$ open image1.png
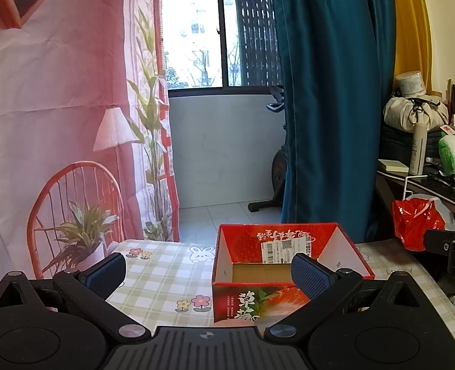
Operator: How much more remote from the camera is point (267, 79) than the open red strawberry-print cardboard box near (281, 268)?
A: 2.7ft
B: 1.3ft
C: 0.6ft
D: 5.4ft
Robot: D
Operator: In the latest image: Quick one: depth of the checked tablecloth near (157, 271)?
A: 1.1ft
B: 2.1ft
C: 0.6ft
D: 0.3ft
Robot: B
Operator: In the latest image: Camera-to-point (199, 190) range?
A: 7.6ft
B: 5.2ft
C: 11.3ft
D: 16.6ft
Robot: A
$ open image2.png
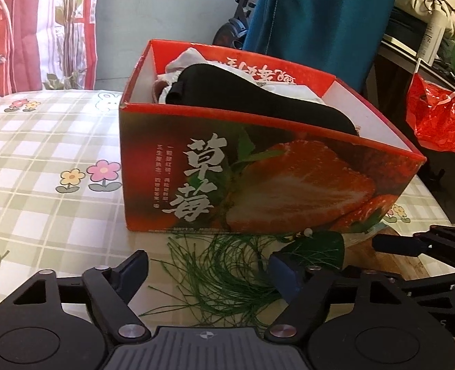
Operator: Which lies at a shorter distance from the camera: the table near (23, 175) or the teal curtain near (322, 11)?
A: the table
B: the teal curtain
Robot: A
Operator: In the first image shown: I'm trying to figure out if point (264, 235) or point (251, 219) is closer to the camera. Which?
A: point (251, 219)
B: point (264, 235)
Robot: B
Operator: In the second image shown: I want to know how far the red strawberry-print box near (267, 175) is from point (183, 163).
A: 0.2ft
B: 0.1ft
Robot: A
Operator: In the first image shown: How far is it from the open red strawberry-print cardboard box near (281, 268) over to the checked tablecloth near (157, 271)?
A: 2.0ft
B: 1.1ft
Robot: B
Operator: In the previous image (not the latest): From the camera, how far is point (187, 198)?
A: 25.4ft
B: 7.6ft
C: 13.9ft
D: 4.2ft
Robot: B
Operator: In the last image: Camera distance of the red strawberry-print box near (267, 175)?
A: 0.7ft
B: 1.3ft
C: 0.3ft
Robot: A
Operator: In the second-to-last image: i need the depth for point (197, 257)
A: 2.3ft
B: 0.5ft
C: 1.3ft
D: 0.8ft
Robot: A
